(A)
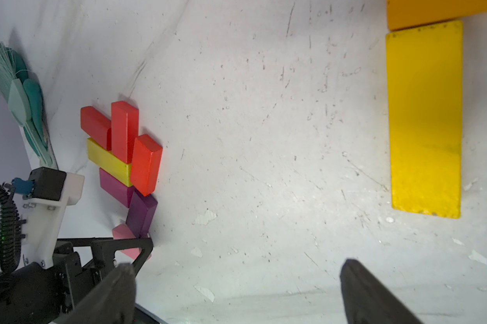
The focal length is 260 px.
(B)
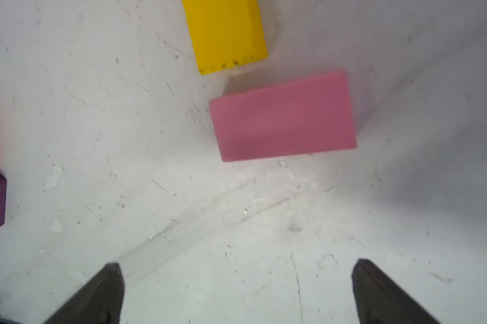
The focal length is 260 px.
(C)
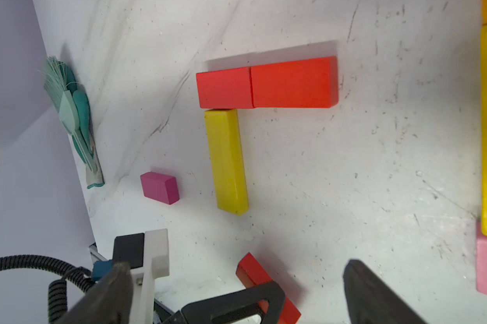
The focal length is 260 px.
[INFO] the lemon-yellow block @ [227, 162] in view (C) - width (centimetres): 3.1
